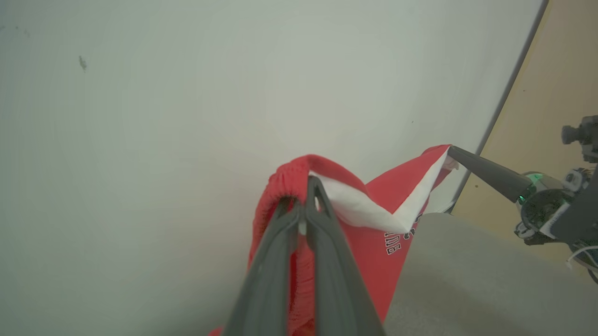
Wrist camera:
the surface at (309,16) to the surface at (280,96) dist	95mm
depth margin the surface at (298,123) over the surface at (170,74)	103mm
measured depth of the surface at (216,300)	308mm
